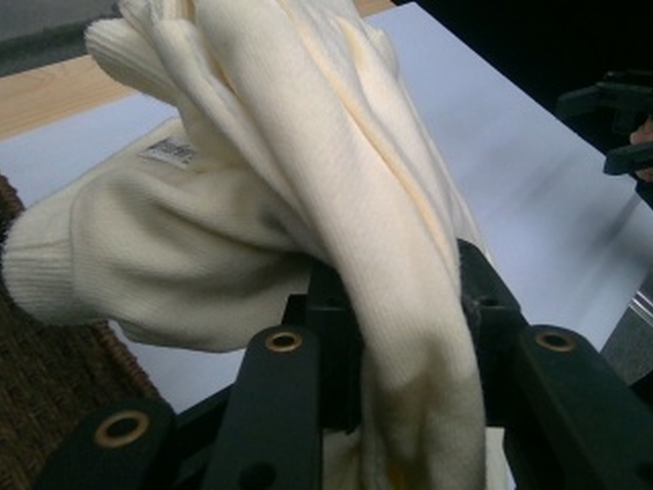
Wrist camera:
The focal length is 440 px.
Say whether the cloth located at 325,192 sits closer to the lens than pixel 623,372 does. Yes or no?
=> Yes.
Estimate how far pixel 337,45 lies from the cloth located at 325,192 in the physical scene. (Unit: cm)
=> Roughly 3.9 centimeters.
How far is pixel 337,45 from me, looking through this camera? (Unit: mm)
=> Roughly 94 millimeters.
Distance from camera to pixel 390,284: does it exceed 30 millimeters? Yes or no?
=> Yes.
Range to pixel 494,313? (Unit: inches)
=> Roughly 3.0 inches.
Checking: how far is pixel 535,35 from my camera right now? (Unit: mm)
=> Roughly 683 millimeters.
